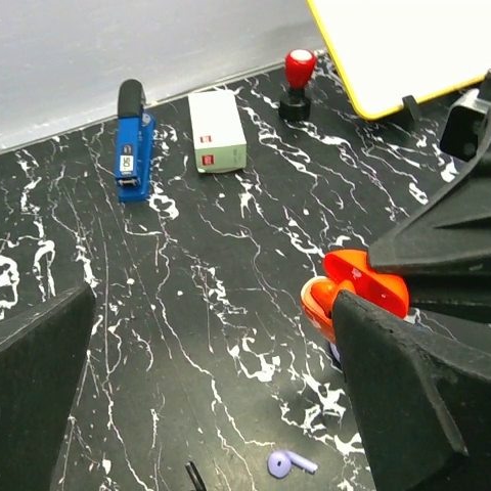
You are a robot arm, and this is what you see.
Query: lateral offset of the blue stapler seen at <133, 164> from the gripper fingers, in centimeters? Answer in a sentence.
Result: Centering the tool tip on the blue stapler seen at <133, 164> calls for a sideways translation of 8.5cm to the left.
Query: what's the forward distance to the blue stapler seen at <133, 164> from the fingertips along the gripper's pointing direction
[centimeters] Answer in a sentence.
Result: Along where the gripper points, the separation between its tips and the blue stapler seen at <133, 164> is 25.3cm.
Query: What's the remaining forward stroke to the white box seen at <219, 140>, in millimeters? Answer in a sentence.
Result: Looking down the gripper's axis, the fingertips are behind the white box seen at <219, 140> by 282mm.
